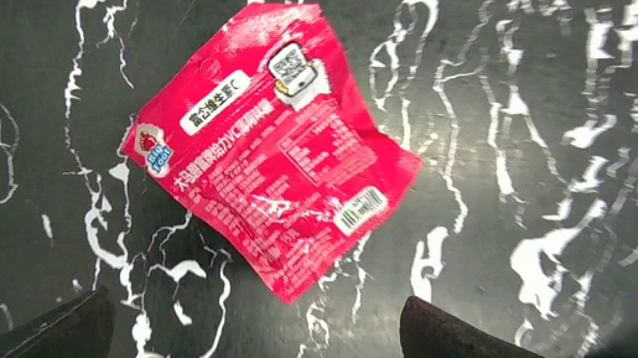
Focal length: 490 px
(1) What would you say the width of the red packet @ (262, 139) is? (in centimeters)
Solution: 10.2 centimeters
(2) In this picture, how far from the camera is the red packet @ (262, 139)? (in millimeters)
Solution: 191 millimeters
